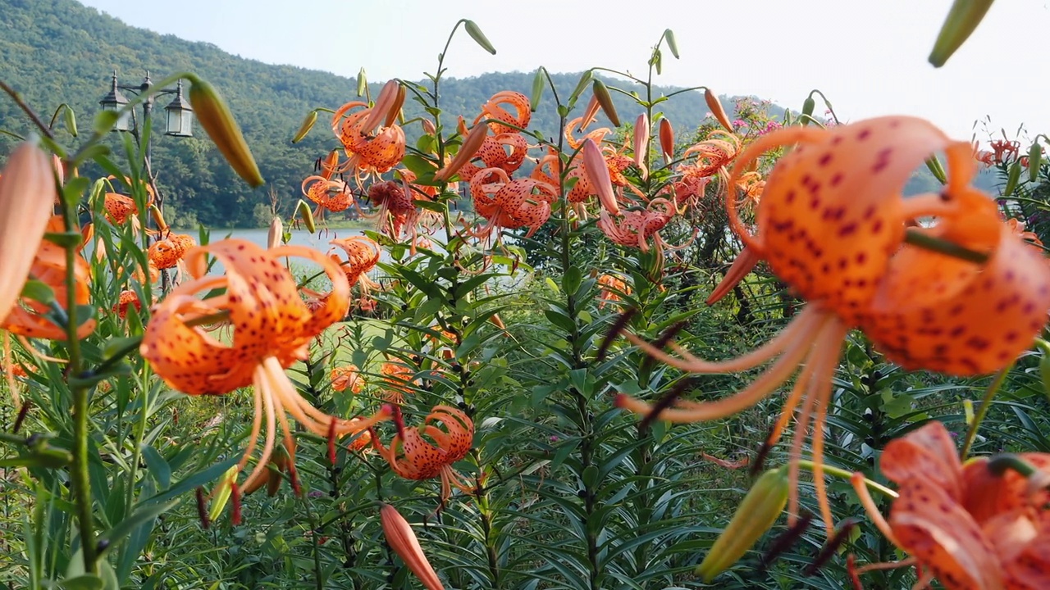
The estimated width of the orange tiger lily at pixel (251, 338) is 3.6 inches.
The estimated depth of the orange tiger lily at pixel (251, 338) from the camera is 18.0 inches.
